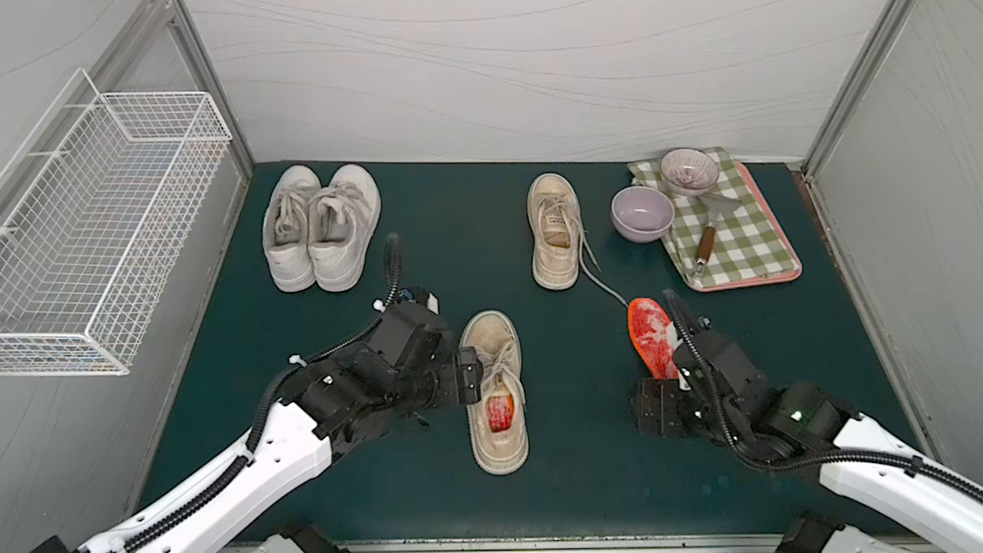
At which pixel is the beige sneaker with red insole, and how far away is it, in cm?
(553, 199), 107.9 cm
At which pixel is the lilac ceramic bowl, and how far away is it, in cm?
(640, 213), 112.5 cm
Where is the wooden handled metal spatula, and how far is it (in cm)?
(717, 207), 113.6 cm
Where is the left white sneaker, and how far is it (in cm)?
(286, 231), 104.0 cm
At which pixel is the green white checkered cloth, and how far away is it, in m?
(734, 248), 1.099 m
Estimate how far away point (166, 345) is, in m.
0.973
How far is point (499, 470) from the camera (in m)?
0.833
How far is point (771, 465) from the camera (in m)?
0.553
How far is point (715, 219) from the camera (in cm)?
112.1
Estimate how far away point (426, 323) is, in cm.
60.3
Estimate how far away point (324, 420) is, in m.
0.522
